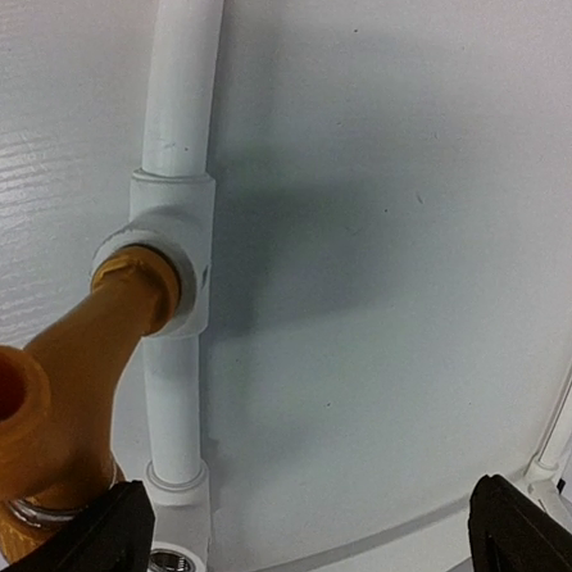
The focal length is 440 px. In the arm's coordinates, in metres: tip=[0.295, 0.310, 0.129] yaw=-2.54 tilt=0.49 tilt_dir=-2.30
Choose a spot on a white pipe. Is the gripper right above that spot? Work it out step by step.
White pipe: at (191, 4)
Going straight down, the gripper lands at: (186, 307)
Error right in the image ≈ 0.003 m
Error up in the image ≈ 0.129 m
Image right, in the arm's axes = (cos(yaw), sin(yaw)) = (cos(-2.54), sin(-2.54)) = (-0.824, -0.566)
Image up, in the arm's axes = (-sin(yaw), cos(yaw)) = (0.566, -0.824)
Move = error right · image right + error up · image up = 0.003 · (-0.824, -0.566) + 0.129 · (0.566, -0.824) = (0.071, -0.108) m
New position = tip + move = (0.295, 0.310) + (0.071, -0.108) = (0.366, 0.202) m
Distance to move = √(0.071² + (-0.108)²) = 0.129 m
Lined up (within 0.02 m)? 0.129 ≥ 0.02, so no
